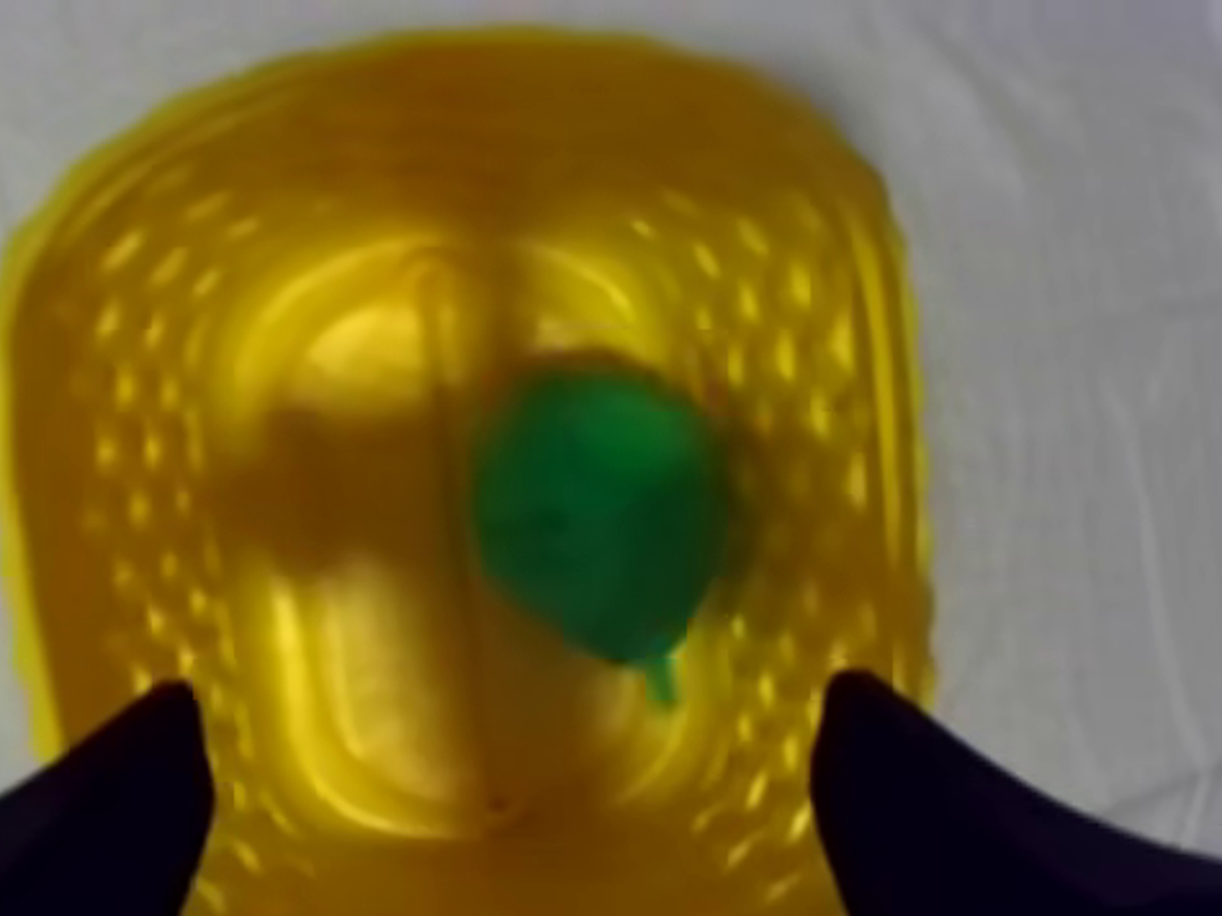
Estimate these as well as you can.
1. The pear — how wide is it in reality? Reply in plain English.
Around 2.9 inches across.
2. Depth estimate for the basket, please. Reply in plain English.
Depth: 7.9 inches.
